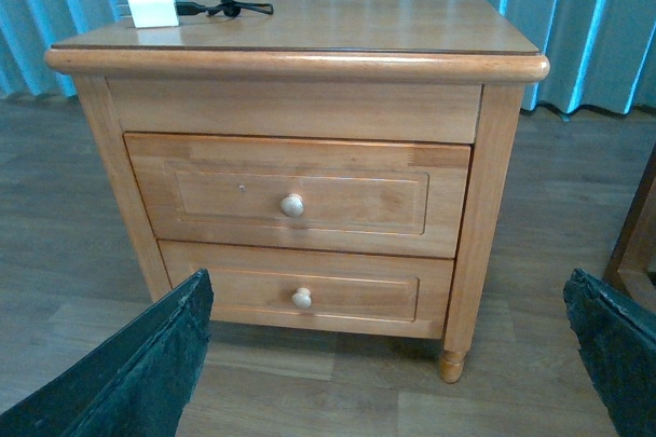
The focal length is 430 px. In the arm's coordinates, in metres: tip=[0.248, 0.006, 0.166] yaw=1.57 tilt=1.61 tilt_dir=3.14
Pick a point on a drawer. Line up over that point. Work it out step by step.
Drawer: pixel (370, 199)
Where the gripper would land: below the picture
Offset right in the picture ~ 0.013 m
Offset up in the picture ~ 0.330 m
Picture right, in the arm's axes = (cos(yaw), sin(yaw)) = (cos(1.57), sin(1.57)) = (0.001, 1.000)
Picture up, in the arm's axes = (-sin(yaw), cos(yaw)) = (-1.000, 0.001)
Move = offset right * picture right + offset up * picture up = 0.013 * (0.001, 1.000) + 0.330 * (-1.000, 0.001) = (-0.330, 0.013) m
New position = tip + move = (0.248, 0.006) + (-0.330, 0.013) = (-0.082, 0.019) m
Distance to move = sqrt((-0.330)**2 + 0.013**2) = 0.330 m
Lined up to begin with (within 0.02 m)? 0.330 >= 0.02, so no
